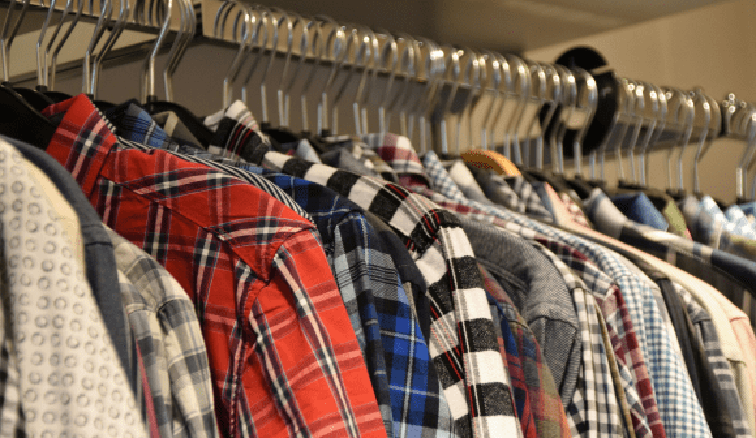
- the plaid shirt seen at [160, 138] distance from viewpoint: 0.81m.
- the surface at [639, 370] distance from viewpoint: 0.78m.
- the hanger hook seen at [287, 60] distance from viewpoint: 1.02m.
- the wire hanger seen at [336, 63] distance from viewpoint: 1.04m.
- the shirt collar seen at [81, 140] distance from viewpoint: 0.73m.
